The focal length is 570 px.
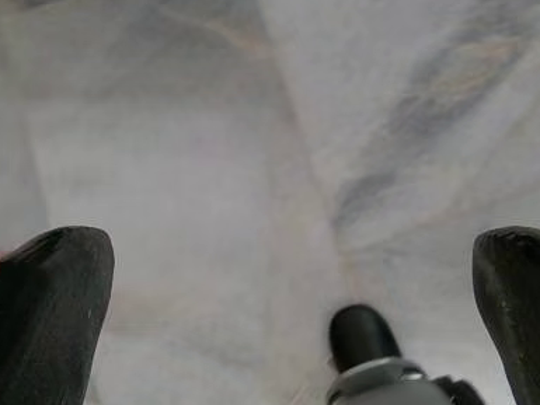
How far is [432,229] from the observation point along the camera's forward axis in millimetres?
633

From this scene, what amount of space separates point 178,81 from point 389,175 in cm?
27.6

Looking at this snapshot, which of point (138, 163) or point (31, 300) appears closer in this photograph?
point (31, 300)

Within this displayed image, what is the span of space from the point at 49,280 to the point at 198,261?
603 mm

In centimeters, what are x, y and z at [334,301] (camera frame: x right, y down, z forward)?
(7.2, 11.2, 64.3)

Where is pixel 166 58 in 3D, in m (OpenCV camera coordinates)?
(-0.128, -0.178, 0.701)

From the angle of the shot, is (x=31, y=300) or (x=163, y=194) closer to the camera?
(x=31, y=300)

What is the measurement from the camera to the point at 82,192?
0.714 metres

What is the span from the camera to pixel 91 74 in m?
0.732

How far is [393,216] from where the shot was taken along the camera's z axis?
0.640 metres

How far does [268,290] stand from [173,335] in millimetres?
127

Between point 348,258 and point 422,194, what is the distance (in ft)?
0.357

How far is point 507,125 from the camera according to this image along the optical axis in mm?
630

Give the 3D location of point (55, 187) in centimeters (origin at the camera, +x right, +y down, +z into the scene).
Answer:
(-27.7, -2.0, 72.9)

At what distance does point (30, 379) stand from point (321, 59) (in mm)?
636

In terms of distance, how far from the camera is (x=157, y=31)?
70.7cm

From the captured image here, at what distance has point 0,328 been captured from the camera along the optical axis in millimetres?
63

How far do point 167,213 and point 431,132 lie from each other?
1.045 ft

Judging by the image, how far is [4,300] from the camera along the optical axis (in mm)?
68

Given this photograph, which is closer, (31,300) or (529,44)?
(31,300)

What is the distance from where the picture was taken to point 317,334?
64.4cm
